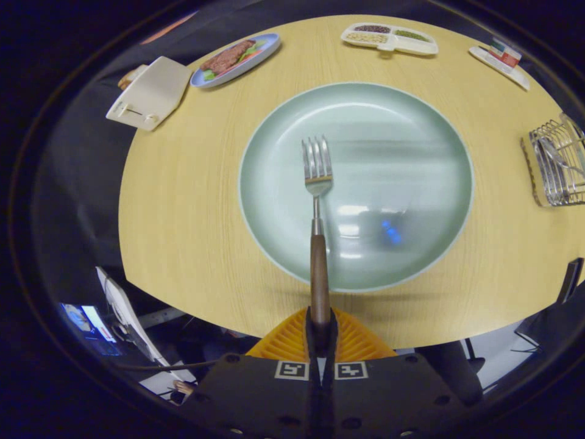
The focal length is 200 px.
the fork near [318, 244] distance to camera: 13.9cm
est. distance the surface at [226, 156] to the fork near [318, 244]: 17.5cm
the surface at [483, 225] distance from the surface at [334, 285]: 15.7cm
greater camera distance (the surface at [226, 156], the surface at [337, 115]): The surface at [226, 156]
